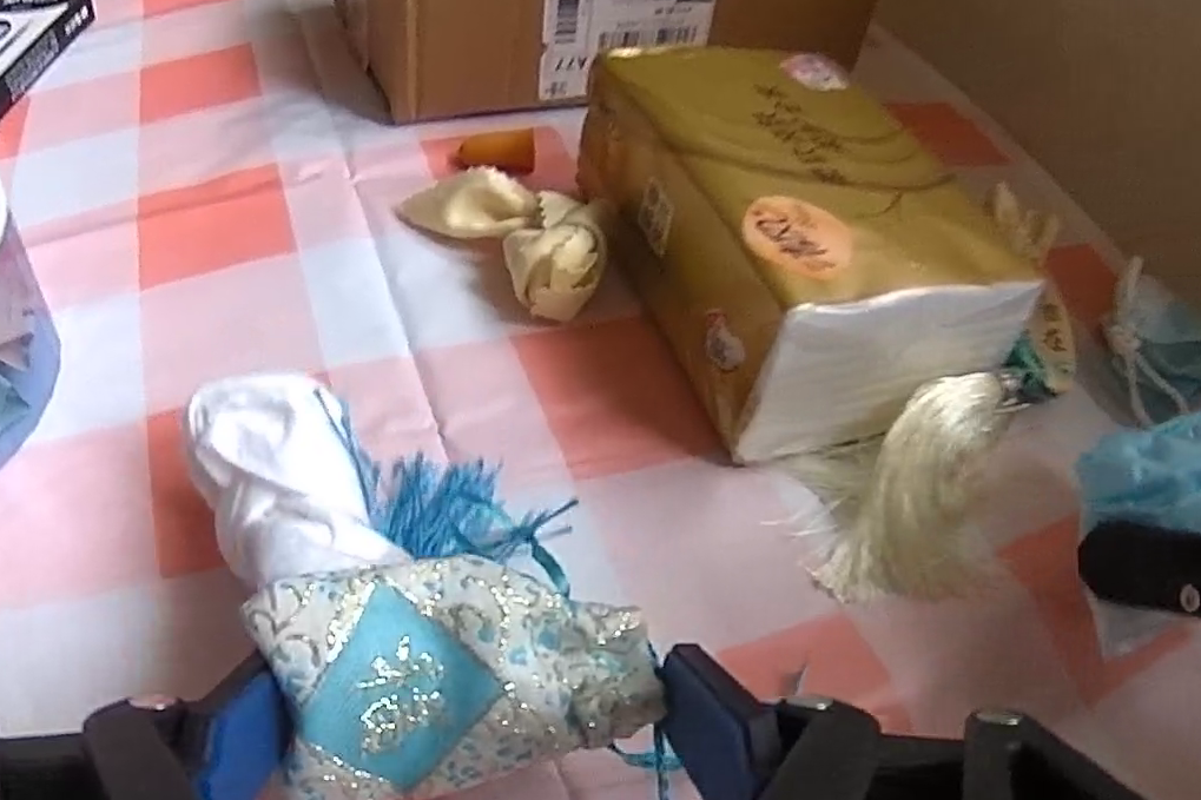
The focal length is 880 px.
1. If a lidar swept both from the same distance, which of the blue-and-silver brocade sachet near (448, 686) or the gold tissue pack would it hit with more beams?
the gold tissue pack
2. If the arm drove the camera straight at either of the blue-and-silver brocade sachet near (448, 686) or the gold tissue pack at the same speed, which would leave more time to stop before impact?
the gold tissue pack
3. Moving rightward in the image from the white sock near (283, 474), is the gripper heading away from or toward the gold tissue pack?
toward
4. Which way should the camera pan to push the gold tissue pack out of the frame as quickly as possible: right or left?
left
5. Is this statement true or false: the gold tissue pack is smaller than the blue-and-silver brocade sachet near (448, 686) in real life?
false
